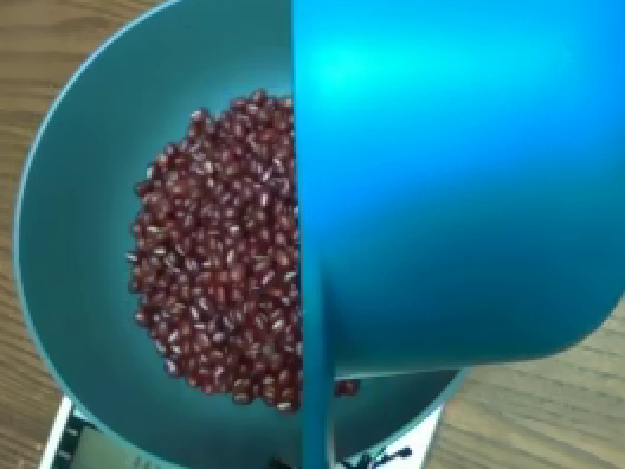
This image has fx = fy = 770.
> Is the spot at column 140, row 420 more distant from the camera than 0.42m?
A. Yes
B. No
B
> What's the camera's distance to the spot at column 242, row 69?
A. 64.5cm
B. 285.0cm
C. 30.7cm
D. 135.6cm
C
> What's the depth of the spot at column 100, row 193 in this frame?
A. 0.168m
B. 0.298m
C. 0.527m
B
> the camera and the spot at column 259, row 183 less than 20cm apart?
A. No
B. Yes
A
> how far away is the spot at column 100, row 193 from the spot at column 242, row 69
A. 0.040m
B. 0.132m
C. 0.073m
C
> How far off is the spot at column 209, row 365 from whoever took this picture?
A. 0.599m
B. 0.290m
B
